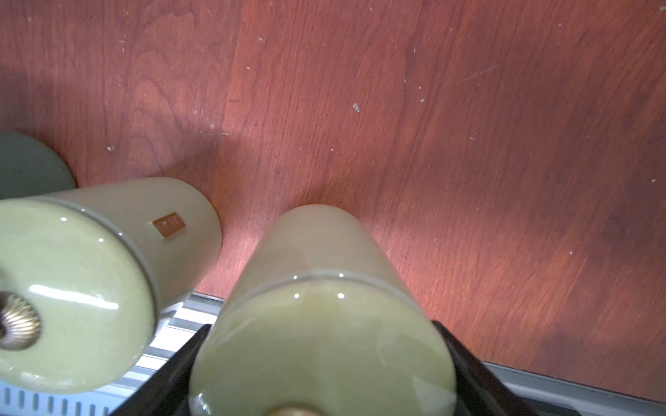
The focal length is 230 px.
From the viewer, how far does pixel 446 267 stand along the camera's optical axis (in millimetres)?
187

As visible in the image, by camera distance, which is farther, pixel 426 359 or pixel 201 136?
pixel 201 136

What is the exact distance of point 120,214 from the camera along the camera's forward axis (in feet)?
0.32

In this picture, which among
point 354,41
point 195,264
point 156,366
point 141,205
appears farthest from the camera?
point 156,366

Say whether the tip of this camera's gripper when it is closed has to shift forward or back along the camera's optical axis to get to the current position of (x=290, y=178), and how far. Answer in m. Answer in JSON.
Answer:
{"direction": "forward", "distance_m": 0.074}

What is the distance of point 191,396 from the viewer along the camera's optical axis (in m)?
0.06

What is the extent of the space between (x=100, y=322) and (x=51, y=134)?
146 millimetres

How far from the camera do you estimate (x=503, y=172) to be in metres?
0.17

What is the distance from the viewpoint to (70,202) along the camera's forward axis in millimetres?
87

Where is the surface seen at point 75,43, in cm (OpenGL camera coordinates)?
(-15.5, 9.5, -14.6)

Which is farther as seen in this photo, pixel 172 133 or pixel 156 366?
pixel 156 366

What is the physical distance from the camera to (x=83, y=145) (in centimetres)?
15.8

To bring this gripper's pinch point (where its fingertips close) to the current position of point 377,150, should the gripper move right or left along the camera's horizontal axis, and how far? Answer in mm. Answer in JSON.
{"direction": "right", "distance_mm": 39}

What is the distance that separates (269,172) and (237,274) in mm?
78

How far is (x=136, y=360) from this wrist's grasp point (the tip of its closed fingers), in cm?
8.0

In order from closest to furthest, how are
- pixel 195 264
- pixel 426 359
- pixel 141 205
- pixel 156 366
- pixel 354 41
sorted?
pixel 426 359 < pixel 141 205 < pixel 195 264 < pixel 354 41 < pixel 156 366

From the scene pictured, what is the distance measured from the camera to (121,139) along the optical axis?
159 mm

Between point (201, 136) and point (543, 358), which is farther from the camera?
point (543, 358)

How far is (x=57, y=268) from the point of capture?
0.08m

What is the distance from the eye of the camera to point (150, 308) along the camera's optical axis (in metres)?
0.10

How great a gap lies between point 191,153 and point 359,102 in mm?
121

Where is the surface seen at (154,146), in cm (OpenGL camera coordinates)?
(-11.5, 3.7, -16.1)

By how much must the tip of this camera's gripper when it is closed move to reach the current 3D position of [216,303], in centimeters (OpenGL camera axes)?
(-8.4, -2.3, -9.0)

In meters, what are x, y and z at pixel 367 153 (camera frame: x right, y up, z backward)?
(0.032, 0.034, -0.168)

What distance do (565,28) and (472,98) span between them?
0.235 feet

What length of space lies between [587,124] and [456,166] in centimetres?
9.8

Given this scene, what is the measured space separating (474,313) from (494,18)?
0.21 m
